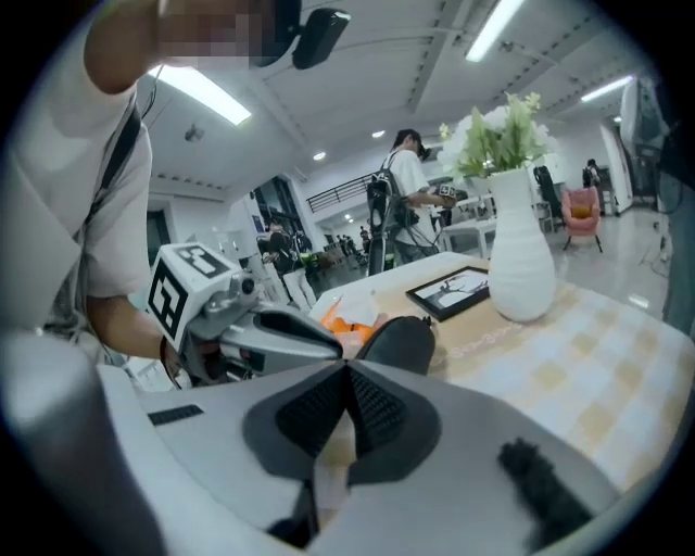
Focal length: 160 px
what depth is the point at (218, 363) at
Close to 4.9 inches.

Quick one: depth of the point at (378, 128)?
Its depth is about 87.5 inches.

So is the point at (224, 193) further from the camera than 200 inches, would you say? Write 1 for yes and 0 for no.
0

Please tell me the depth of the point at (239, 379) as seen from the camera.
5.3 inches.

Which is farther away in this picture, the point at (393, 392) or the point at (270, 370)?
The point at (270, 370), it's more distant.

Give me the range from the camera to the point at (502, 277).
It's about 7.0 inches away.

